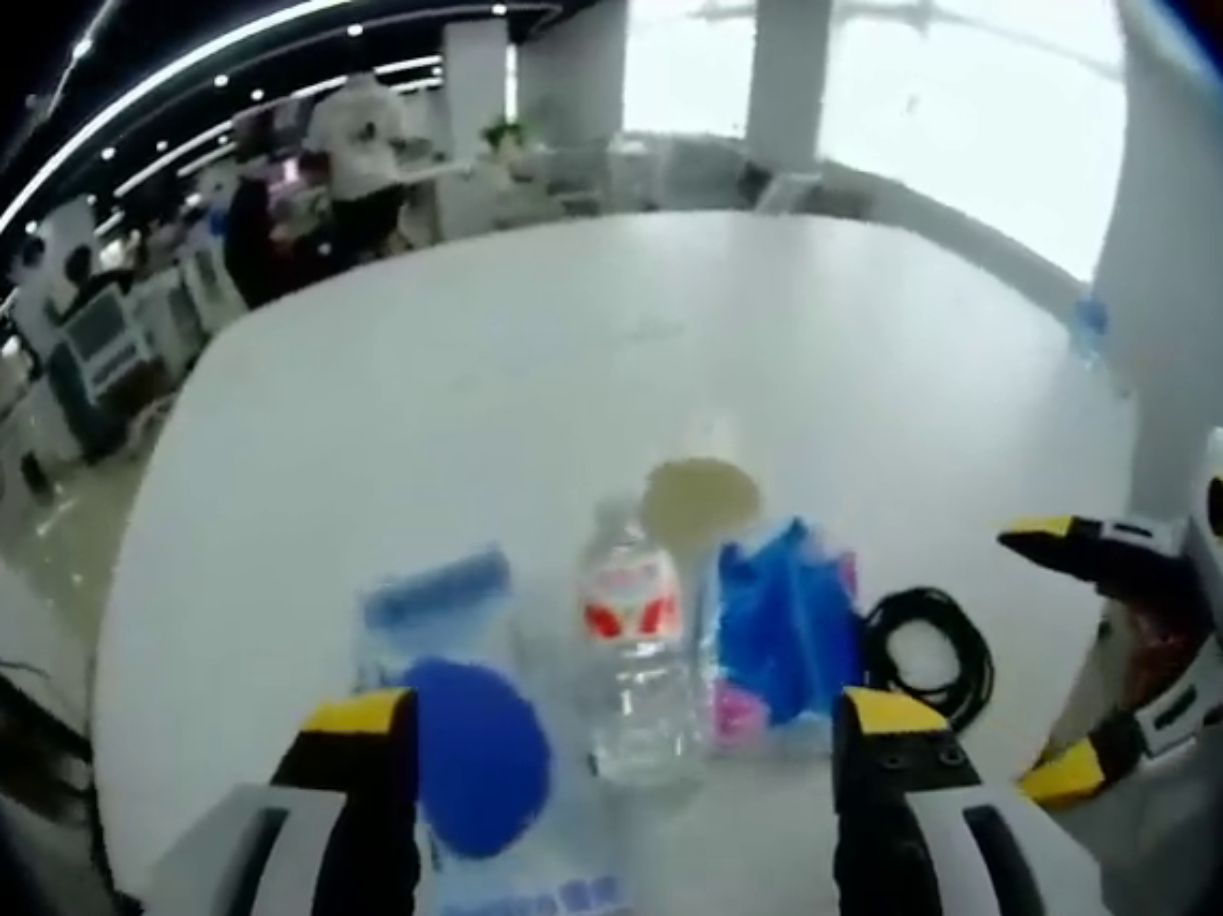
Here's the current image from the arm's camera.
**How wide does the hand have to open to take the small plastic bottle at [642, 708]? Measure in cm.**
4

